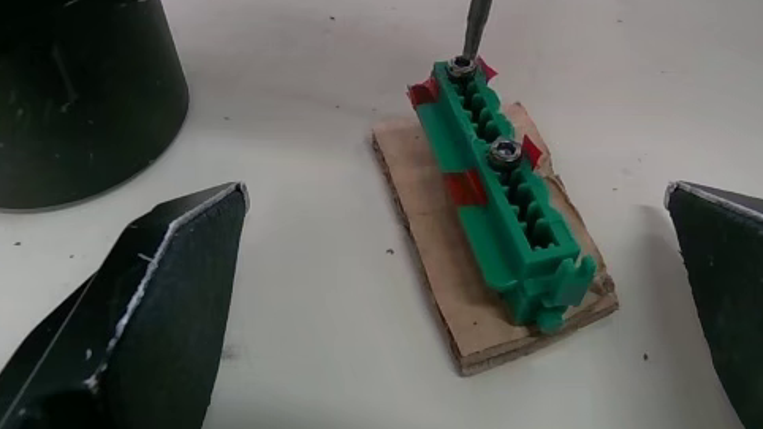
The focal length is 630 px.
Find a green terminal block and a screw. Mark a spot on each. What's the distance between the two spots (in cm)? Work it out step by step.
Green terminal block: pixel (527, 254), depth ≈ 8.5 cm
Screw: pixel (507, 151), depth ≈ 9.5 cm
Gap in the image plane ≈ 1.4 cm
Depth gap = 9.5 − 8.5 = 1.0 cm
Straight-line distance = √(gap in the image plane² + depth gap²) = √(1.4² + 1.0²) = 1.7 cm
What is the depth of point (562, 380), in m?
0.088
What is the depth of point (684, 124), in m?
0.124
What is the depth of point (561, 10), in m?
0.150
